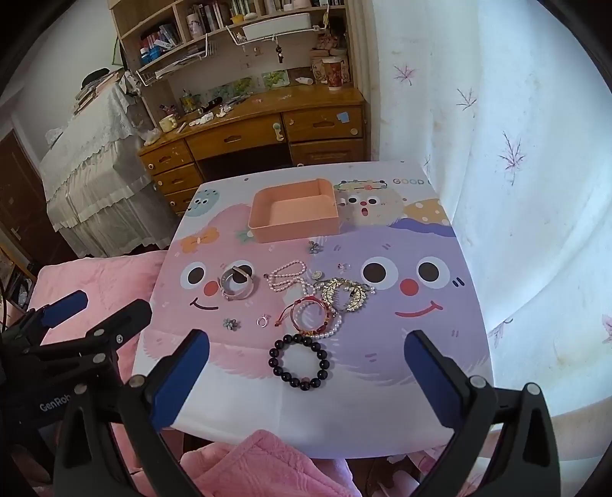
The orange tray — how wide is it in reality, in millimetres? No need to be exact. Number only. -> 189
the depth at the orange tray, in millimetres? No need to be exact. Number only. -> 516
